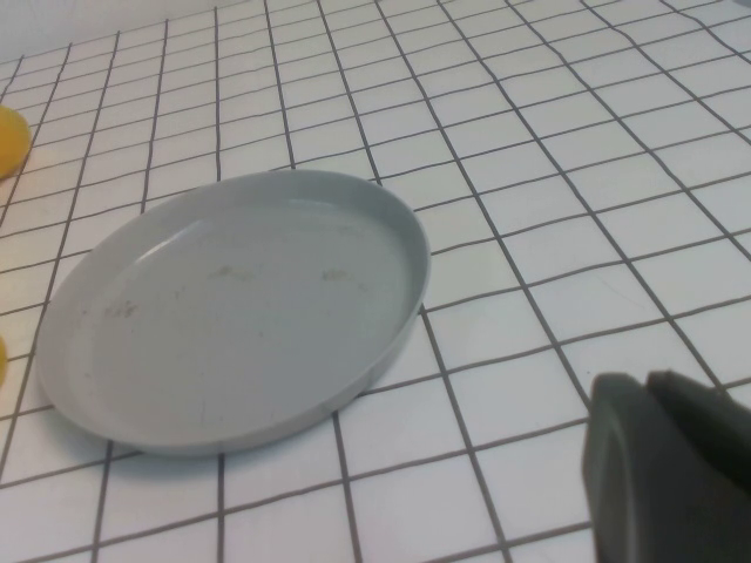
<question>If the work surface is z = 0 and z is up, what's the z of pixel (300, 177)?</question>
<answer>0.018 metres</answer>
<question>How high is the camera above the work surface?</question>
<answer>0.231 metres</answer>
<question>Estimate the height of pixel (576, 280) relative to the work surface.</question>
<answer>0.000 metres</answer>
